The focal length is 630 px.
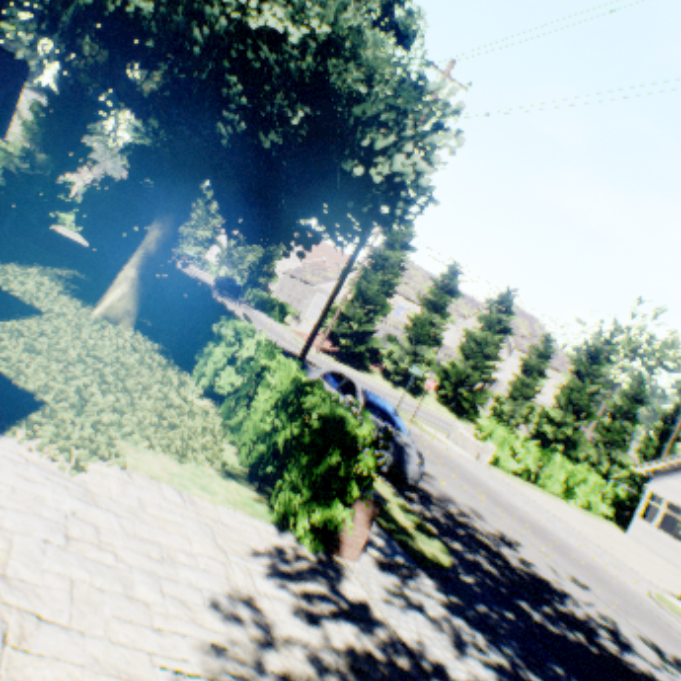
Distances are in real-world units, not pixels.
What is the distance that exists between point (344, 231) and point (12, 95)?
10.9m

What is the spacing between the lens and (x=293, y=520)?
8726 mm

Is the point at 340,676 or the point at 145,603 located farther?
the point at 340,676

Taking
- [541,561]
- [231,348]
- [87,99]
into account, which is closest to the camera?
[231,348]

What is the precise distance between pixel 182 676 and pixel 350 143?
11.9 meters

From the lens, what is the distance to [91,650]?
4.66m

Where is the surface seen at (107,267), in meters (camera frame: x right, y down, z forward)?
(-9.63, -3.08, 24.86)

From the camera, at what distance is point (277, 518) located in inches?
350

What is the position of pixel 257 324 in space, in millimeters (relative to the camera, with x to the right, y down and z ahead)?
(-5988, -1367, 43986)

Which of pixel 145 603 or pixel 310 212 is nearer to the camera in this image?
pixel 145 603

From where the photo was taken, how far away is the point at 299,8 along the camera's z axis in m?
10.5

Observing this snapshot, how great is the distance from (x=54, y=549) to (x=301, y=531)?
12.3 feet

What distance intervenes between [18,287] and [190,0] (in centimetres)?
828

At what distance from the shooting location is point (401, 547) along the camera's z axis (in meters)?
10.9

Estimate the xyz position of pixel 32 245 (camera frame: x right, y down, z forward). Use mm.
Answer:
(-11904, -3689, 22894)

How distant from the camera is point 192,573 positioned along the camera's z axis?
255 inches

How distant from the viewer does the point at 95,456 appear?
25.2ft

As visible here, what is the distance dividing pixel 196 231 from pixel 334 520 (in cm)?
3503

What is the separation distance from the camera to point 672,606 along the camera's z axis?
1963 cm

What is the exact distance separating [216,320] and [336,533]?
23.5ft

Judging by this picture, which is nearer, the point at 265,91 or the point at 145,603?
the point at 145,603

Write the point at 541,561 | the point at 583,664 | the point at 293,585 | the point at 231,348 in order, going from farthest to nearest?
the point at 541,561
the point at 231,348
the point at 583,664
the point at 293,585

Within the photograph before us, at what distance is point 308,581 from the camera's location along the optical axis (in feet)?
25.9
